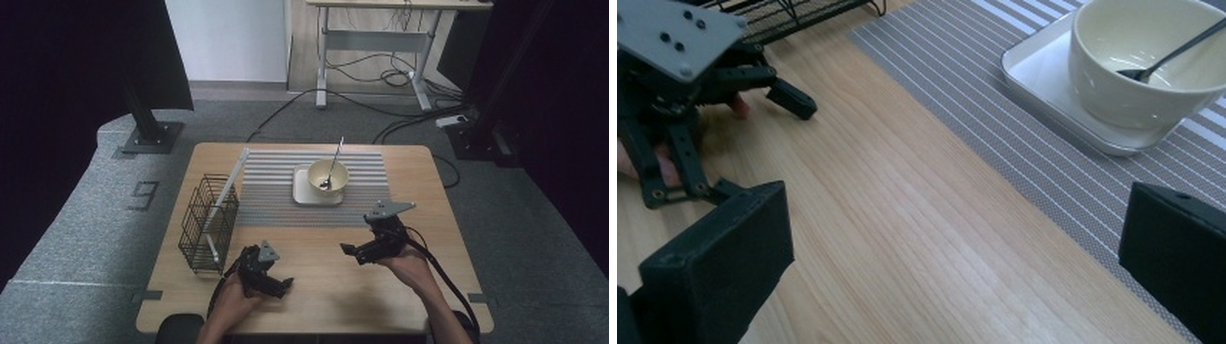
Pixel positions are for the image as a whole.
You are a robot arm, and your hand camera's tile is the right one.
I need the actual distance from the spot at (x=1050, y=85) to the spot at (x=827, y=67), not the on-screen one.
=> 22.1 centimetres
So how far away from us is the bowl at pixel (x=1129, y=80) in this picture?
=> 21.6 centimetres
Would the spot at (x=748, y=18) be farther from the viewpoint than the spot at (x=827, y=67)? Reply YES or NO.
=> YES
